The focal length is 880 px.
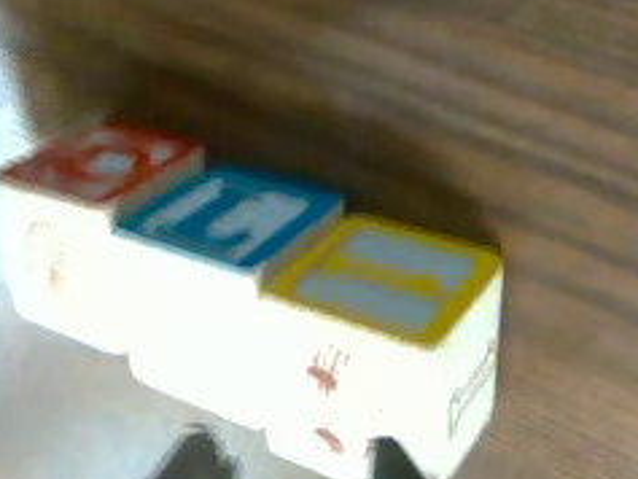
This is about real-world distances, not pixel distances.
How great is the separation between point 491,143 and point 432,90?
0.041 ft

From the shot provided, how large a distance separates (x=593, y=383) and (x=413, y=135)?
50mm

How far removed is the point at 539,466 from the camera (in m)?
0.163

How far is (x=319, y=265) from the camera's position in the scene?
0.141m

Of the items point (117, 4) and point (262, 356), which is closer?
point (262, 356)

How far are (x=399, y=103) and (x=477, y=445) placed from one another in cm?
6.7

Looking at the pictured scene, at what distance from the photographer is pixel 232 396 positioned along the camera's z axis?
0.150 metres

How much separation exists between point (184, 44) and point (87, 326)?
5.6cm

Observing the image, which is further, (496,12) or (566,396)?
(566,396)

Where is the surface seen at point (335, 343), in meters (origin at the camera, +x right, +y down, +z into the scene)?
(0.002, 0.015, 0.131)

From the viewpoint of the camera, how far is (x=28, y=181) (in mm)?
158

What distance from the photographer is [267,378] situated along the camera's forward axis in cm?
14.2

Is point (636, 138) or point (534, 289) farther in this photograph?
point (534, 289)

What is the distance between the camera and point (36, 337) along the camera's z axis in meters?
0.237

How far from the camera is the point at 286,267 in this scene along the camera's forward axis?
14.1 cm

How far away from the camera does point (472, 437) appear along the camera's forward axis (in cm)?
15.2

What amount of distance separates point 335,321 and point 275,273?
15mm

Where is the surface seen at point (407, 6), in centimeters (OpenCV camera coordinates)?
(1.4, -3.6, 13.4)

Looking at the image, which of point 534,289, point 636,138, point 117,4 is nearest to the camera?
point 636,138

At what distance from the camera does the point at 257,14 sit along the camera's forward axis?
0.150m

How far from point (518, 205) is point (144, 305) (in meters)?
0.065

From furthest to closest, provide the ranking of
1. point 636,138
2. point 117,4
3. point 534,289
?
point 117,4 → point 534,289 → point 636,138

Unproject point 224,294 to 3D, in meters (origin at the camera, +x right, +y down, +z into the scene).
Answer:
(-0.015, 0.008, 0.139)
